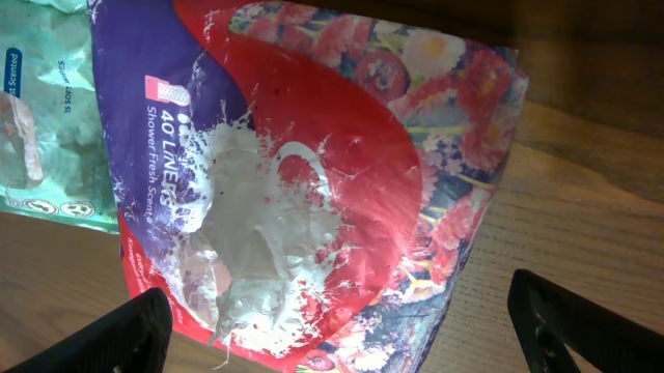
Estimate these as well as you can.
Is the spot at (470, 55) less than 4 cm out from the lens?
nope
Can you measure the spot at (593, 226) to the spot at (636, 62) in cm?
5.8
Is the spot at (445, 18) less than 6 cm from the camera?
nope
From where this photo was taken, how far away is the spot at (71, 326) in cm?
29.0
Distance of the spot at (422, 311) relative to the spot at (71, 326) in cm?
33.0
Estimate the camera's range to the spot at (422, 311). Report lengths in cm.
9.5
